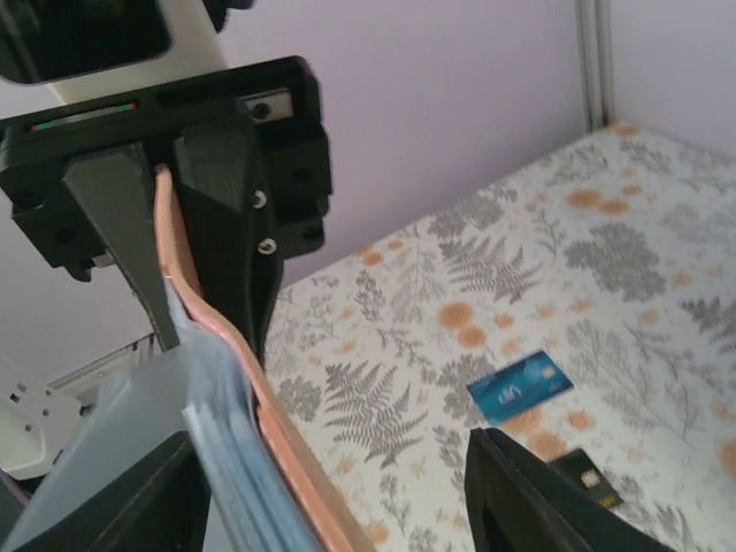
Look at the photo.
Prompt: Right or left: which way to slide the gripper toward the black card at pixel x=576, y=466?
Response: right

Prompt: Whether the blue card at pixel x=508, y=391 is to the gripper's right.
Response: Yes

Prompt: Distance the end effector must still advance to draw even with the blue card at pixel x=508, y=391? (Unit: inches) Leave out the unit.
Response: 12.3

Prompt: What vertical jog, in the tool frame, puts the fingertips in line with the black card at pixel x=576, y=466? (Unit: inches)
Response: down by 9.3

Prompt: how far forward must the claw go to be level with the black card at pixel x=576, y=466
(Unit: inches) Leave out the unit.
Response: 9.0

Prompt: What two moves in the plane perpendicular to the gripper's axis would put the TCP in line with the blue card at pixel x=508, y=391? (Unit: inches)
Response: right by 6.2 and down by 8.9

